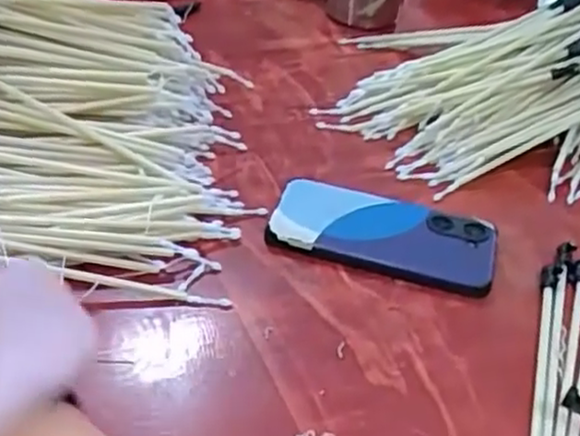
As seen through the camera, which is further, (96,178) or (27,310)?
(96,178)

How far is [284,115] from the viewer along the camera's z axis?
26.68 inches

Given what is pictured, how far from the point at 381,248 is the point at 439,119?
177 millimetres

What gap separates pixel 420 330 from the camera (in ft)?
1.566

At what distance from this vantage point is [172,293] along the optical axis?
1.560 feet

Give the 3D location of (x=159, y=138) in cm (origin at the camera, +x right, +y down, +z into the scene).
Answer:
(-10.4, -6.3, 56.2)

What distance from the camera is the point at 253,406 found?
1.361 feet

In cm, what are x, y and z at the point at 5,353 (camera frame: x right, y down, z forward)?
(-10.2, 4.8, 24.6)

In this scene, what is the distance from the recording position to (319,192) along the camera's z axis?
1.845ft

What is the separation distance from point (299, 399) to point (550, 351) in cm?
17.0

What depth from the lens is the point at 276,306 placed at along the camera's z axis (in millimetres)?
486

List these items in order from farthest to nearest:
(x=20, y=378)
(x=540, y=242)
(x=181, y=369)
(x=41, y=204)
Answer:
(x=540, y=242) > (x=41, y=204) > (x=181, y=369) > (x=20, y=378)

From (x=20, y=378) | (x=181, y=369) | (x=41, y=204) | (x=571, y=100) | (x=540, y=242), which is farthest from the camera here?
(x=571, y=100)

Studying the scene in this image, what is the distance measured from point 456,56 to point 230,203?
0.979 ft

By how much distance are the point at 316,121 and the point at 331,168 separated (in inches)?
2.95

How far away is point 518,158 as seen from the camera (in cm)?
63.9

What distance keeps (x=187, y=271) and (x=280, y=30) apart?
416mm

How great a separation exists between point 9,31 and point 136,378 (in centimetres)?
29.8

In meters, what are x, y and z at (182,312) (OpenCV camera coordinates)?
(-0.072, 0.063, 0.464)

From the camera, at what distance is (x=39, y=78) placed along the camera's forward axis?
54.0 cm

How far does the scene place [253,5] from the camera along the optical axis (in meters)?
0.888

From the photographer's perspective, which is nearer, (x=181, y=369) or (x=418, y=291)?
(x=181, y=369)

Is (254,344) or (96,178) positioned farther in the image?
(96,178)
